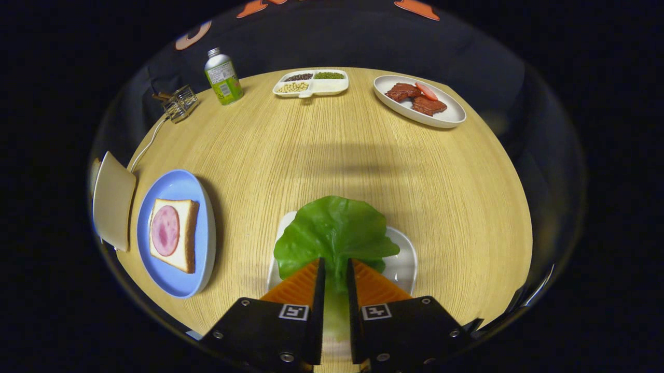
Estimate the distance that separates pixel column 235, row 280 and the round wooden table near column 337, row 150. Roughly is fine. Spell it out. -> twenty-two centimetres
